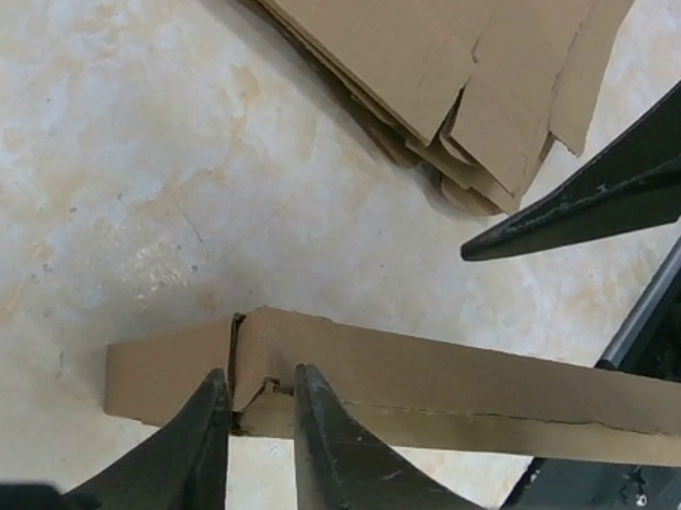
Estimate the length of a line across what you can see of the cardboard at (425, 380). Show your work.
True size ≈ 3.1 cm
Endpoints: (421, 446), (429, 340)
Size in pixels = √((429 - 421)² + (446 - 340)²) = 106 px
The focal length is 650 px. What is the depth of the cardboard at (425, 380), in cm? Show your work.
Depth = focal length × true size / size in pixels = 650 × 3.1 / 106 = 19.0 cm
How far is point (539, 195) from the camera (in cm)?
42.0
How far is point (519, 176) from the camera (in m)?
0.362
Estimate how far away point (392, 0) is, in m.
0.334
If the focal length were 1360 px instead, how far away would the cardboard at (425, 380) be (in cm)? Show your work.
Depth = focal length × true size / size in pixels = 1360 × 3.1 / 106 = 39.8 cm
